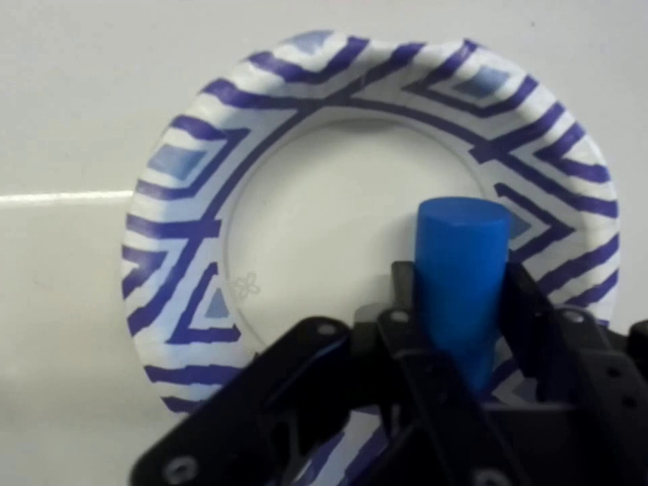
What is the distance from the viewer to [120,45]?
16.5 centimetres

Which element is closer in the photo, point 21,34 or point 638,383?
point 638,383

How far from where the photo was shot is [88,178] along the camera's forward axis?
0.176m

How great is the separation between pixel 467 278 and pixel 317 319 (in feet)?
0.172

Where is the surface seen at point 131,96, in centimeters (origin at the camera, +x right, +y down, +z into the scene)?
(-6.3, -4.8, 16.9)

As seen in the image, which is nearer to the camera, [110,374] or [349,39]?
[349,39]

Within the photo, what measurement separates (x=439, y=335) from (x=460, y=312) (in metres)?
0.011

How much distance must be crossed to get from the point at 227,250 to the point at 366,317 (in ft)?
0.202

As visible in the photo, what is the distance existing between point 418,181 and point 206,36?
0.278ft

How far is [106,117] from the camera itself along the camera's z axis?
0.170 m

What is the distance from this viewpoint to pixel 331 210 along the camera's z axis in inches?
6.97

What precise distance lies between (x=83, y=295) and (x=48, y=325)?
0.018 metres

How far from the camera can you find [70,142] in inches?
6.79

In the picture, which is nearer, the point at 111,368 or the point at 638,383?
the point at 638,383

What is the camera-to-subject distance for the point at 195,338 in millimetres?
165

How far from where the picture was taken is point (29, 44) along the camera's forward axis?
165mm

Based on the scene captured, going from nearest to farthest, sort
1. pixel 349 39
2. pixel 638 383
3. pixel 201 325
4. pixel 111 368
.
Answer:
pixel 638 383 < pixel 349 39 < pixel 201 325 < pixel 111 368

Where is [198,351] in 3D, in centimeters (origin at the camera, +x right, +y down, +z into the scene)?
(-4.0, 3.5, 16.4)

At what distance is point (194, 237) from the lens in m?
0.165

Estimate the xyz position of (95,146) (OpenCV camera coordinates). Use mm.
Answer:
(-76, -32, 173)

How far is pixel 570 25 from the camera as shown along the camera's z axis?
0.162 meters

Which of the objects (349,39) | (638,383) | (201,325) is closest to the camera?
(638,383)
